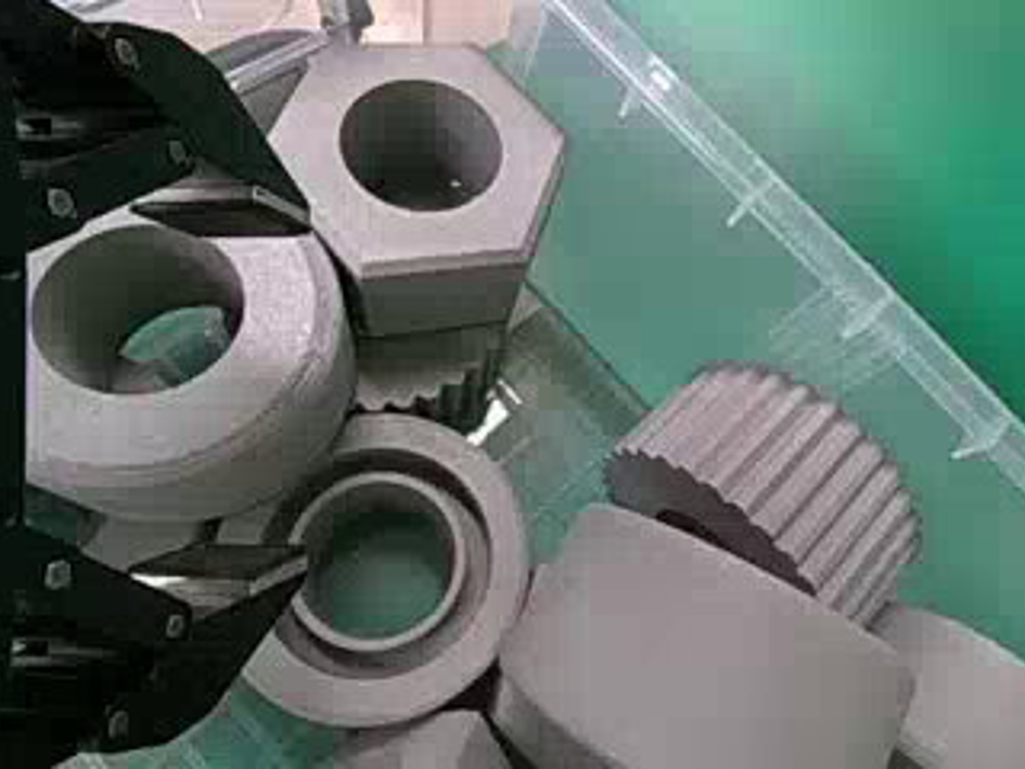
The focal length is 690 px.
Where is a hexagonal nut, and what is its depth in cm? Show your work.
Pixel: (421, 148)
Opposite edges: (416, 46), (416, 328)
Apparent size = 328 - 46 = 282 px
Actual size ≈ 9.5 cm
Distance = focal length · actual size / apparent size = 690 · 9.5 / 282 = 23.2 cm
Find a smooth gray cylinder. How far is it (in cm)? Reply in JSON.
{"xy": [690, 664], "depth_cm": 14.4}
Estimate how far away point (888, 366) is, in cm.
20.0
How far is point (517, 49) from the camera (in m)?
0.231
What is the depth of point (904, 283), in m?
0.388
